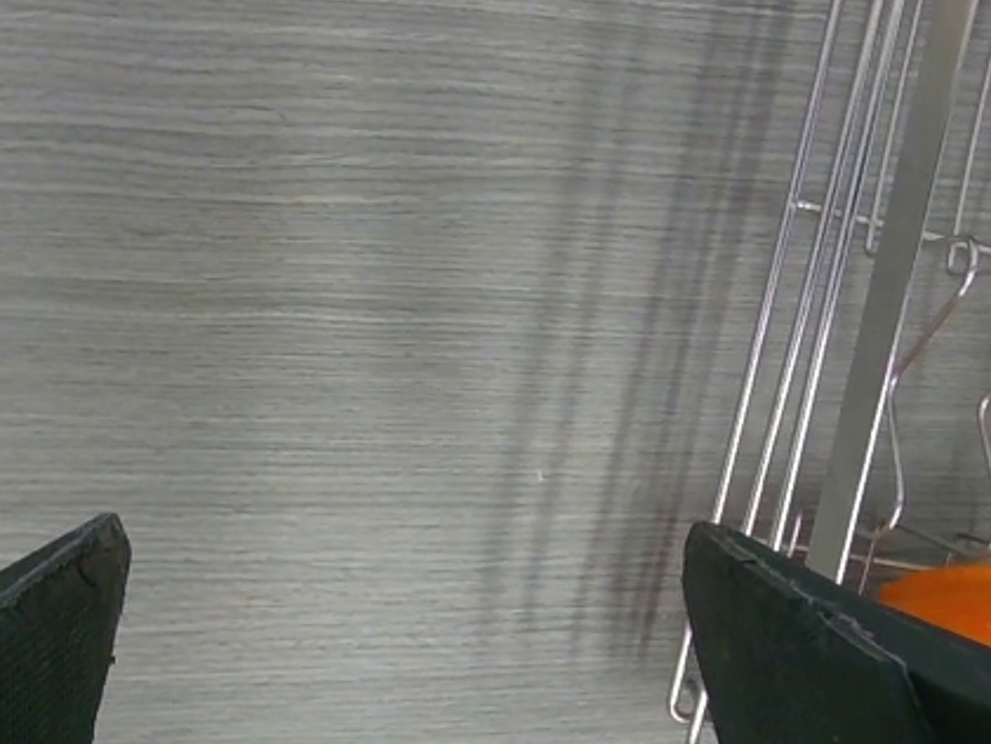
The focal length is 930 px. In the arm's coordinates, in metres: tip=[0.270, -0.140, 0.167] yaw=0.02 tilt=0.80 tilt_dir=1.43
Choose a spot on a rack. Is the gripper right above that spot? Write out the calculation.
Rack: at (905, 208)
Spot straight below the gripper: (342, 436)
Offset right in the image ~ 0.118 m
Offset up in the image ~ 0.062 m
Image right, in the arm's axes = (cos(yaw), sin(yaw)) = (cos(0.02), sin(0.02)) = (1.000, 0.020)
Image up, in the arm's axes = (-sin(yaw), cos(yaw)) = (-0.020, 1.000)
Move = offset right * image right + offset up * image up = 0.118 * (1.000, 0.020) + 0.062 * (-0.020, 1.000) = (0.117, 0.064) m
New position = tip + move = (0.270, -0.140) + (0.117, 0.064) = (0.387, -0.076) m
Distance to move = sqrt(0.117**2 + 0.064**2) = 0.133 m
Lined up (within 0.02 m)? 0.133 >= 0.02, so no
